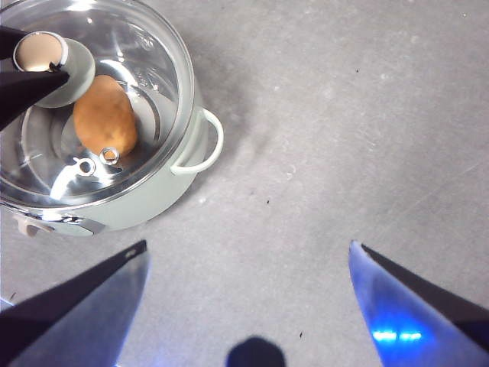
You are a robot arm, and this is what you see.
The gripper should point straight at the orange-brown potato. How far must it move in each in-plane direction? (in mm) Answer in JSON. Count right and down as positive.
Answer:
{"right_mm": -153, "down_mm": -4}
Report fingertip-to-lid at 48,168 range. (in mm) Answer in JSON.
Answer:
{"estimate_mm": 365}
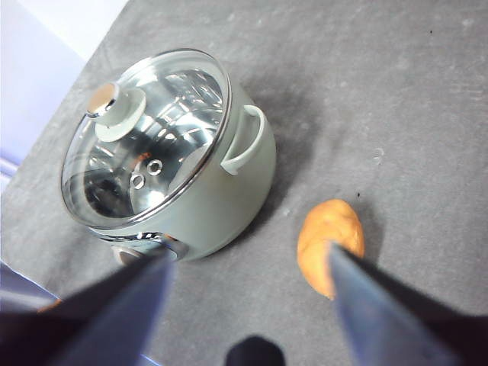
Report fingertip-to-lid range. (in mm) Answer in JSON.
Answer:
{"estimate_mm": 388}
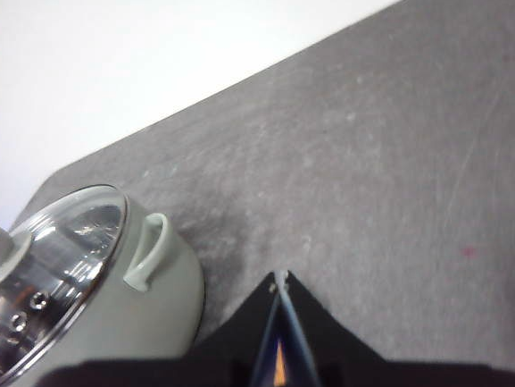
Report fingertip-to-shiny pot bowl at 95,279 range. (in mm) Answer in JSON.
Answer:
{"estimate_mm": 245}
